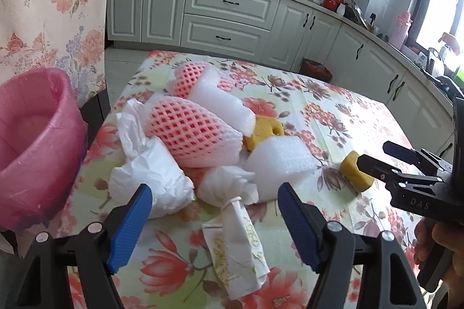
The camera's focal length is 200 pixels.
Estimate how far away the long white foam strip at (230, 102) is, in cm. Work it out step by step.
Real size ≈ 8.8 cm
Endpoints: (197, 80), (255, 118)
Size in pixels = √((255 - 197)² + (118 - 80)²) = 69 px
Depth = focal length · real size / size in pixels = 200 · 8.8 / 69 = 25.5 cm
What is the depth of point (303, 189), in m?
0.260
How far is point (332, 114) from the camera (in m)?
0.412
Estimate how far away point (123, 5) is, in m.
1.399
